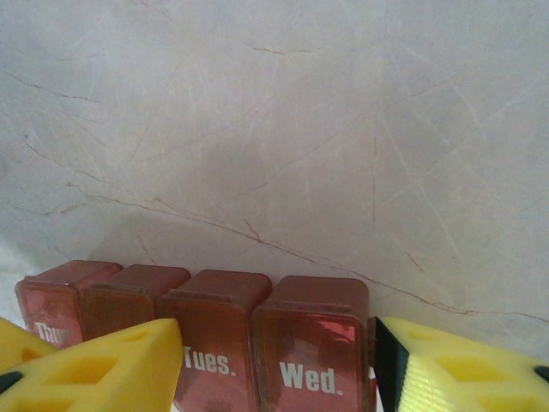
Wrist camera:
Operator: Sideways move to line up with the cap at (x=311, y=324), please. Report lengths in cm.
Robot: right 0.8 cm
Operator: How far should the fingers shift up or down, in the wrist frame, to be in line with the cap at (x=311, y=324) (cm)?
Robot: up 1.2 cm
